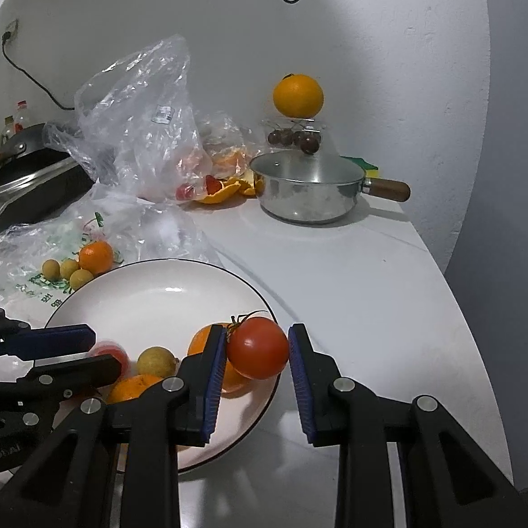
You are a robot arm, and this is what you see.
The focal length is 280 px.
between the orange at pixel <97, 256> and the red tomato at pixel <257, 349> which is further from camera
the orange
Pick the nearer of the plastic bag at pixel <134, 109> and the white plate.
the white plate
